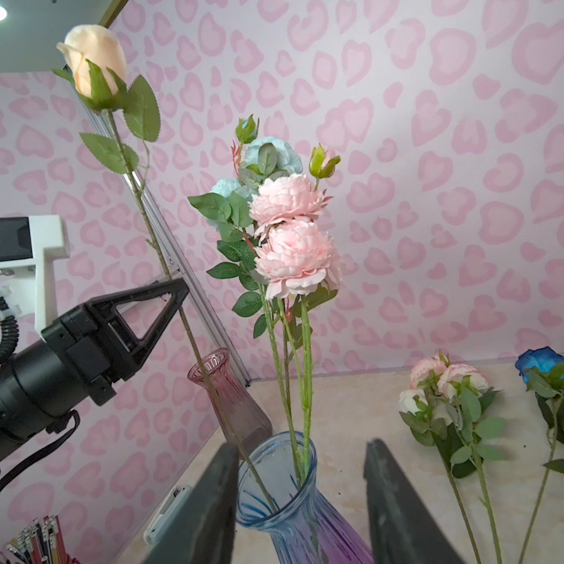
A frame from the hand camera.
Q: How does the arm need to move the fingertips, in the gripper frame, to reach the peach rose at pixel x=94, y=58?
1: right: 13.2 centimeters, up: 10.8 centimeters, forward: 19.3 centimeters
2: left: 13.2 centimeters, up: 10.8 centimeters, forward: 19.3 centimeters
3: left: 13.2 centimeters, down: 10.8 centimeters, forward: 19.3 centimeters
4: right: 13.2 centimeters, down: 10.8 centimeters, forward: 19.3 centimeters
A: 2
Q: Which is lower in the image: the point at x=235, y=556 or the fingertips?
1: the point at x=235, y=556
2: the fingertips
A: 1
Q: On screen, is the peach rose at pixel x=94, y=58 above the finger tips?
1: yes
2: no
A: 1
